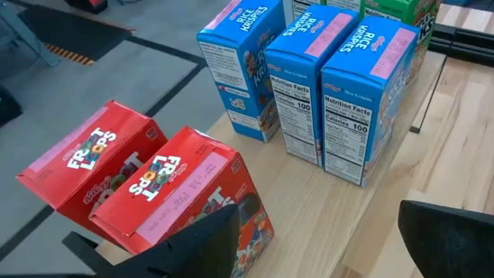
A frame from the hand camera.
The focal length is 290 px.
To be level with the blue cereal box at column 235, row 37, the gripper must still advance fifteen centimetres.
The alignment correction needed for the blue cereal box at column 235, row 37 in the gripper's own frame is five centimetres left and seven centimetres up.
